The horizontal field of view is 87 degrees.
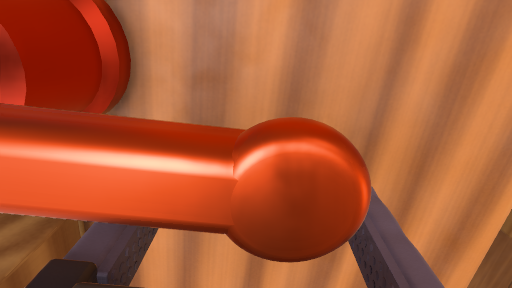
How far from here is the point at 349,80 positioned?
16.9 cm

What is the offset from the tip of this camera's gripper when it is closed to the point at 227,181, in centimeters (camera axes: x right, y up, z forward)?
(-0.6, 0.3, -12.8)

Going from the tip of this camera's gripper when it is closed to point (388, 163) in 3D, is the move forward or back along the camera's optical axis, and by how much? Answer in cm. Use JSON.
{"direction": "forward", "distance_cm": 2.3}

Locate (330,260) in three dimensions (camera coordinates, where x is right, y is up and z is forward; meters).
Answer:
(0.062, -0.098, 0.227)

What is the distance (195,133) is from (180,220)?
1.4 cm

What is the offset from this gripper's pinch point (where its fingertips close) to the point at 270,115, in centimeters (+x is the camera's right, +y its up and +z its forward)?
(0.8, 2.7, 1.1)

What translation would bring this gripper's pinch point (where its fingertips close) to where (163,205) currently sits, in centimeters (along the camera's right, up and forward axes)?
(-1.6, -0.1, -12.7)

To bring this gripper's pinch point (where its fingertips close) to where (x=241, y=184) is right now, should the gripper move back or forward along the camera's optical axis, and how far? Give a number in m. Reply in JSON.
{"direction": "back", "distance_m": 0.128}

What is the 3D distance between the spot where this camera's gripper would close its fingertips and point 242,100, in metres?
0.038

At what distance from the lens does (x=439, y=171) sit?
0.633ft

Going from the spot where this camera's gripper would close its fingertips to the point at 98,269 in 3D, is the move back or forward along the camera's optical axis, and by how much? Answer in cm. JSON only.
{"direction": "back", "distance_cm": 9.5}

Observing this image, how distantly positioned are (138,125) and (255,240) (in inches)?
1.02

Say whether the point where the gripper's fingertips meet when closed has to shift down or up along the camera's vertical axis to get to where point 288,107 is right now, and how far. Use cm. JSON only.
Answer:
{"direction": "up", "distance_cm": 3.2}

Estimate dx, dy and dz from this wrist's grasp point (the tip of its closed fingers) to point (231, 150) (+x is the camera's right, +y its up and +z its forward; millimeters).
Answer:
(-5, 7, -128)

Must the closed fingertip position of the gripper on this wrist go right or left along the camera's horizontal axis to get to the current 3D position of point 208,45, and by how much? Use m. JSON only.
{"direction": "left", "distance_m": 0.030}

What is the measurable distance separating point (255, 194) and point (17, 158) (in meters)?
0.035

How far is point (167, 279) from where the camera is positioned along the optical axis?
0.238 metres

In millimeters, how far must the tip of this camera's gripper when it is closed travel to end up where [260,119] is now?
27

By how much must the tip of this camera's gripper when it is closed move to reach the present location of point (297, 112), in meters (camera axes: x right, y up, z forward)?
(0.026, 0.029, 0.010)

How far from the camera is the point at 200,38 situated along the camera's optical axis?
0.529 ft
